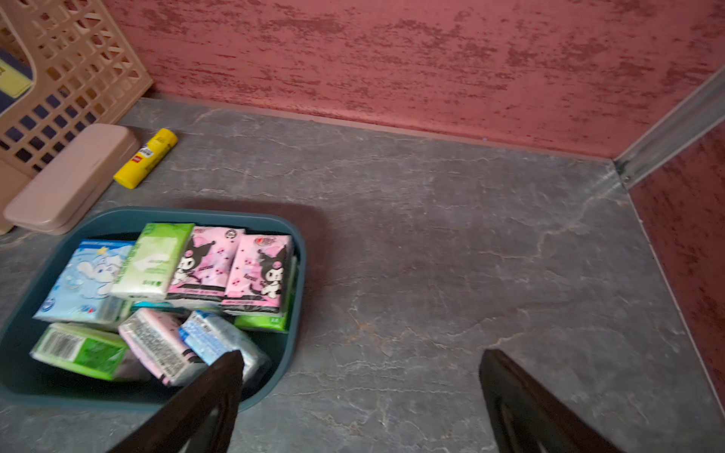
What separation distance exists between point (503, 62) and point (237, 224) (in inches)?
15.81

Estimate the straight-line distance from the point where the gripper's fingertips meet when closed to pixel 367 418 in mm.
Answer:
190

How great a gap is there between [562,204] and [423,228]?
0.210 meters

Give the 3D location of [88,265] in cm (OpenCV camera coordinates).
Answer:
(-25.9, 3.9, 24.4)

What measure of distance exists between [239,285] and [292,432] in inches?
5.34

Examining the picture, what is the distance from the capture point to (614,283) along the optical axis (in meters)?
0.309

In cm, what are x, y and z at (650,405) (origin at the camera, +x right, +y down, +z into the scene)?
(28.8, 16.9, 24.9)

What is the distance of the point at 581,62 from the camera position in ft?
1.104

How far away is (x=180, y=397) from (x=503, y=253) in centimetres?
34.8

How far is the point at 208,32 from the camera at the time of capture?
1.286 feet

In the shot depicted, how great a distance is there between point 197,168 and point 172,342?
0.251 m

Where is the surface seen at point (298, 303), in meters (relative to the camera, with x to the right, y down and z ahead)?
(-0.053, 0.069, 0.227)

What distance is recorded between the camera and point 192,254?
0.254 metres

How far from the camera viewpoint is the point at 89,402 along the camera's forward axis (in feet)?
0.616

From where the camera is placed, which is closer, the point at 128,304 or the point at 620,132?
the point at 128,304

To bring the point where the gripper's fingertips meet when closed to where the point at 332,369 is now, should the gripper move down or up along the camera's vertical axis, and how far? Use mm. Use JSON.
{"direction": "down", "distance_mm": 90}

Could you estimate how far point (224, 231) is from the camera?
0.268m

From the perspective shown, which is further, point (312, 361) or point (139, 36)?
point (139, 36)

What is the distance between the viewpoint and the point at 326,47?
0.379 m

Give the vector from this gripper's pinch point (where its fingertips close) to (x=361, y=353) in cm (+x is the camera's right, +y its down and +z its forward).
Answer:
(0.3, 7.8, 17.2)

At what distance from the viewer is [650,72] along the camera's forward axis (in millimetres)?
332

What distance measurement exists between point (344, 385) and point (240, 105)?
45.0 cm

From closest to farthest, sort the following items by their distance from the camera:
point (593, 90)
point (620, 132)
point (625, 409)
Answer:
1. point (625, 409)
2. point (593, 90)
3. point (620, 132)

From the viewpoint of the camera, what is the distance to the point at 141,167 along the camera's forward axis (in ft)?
1.178

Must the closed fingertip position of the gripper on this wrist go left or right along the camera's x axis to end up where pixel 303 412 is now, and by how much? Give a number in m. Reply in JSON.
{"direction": "left", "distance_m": 0.052}

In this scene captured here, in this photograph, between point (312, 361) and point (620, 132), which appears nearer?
point (312, 361)

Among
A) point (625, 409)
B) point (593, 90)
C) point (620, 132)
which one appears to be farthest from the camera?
point (620, 132)
